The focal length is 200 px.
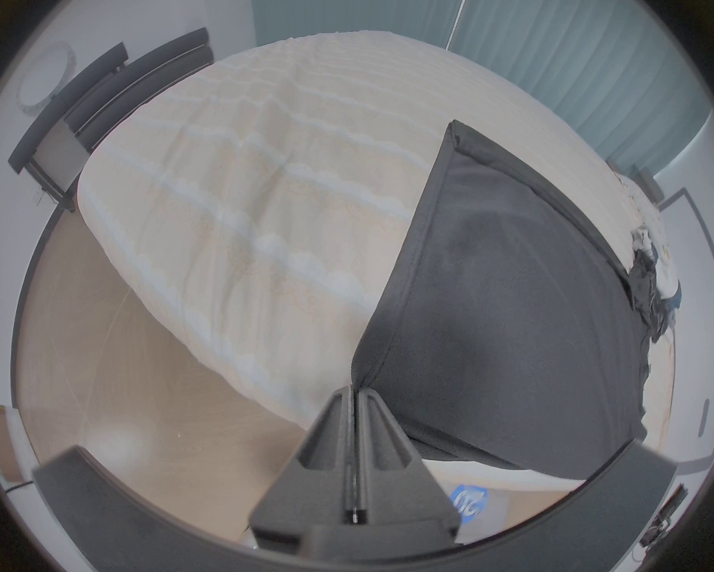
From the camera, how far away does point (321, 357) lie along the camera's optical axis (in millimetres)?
115

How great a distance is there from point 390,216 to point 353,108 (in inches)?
7.02

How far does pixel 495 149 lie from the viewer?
19.1 centimetres

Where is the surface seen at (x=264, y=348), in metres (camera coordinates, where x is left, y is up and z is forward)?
(0.057, -0.038, 0.113)

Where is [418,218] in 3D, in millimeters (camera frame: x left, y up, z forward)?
(-47, 52, 146)

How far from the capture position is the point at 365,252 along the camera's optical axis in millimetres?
139

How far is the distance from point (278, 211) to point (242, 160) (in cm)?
7.3

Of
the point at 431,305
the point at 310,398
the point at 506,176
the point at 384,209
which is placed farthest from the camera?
the point at 506,176

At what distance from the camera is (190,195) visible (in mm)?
135

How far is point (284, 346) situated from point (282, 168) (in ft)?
0.480

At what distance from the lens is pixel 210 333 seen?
11.2 centimetres

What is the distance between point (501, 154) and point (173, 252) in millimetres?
363

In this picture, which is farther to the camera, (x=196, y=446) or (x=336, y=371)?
(x=196, y=446)

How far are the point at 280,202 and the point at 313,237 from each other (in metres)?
0.042

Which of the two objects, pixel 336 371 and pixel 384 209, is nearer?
pixel 336 371

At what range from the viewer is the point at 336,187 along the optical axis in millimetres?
155

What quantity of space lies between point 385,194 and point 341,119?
0.126m

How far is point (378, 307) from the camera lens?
0.412 ft

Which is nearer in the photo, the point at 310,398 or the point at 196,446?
the point at 310,398

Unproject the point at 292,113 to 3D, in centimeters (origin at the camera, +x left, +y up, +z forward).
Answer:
(7.5, 20.1, 18.2)

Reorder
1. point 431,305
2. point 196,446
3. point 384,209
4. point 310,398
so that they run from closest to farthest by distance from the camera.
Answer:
point 310,398 → point 431,305 → point 384,209 → point 196,446

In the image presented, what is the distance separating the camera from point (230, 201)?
13.6cm

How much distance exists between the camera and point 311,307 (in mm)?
123
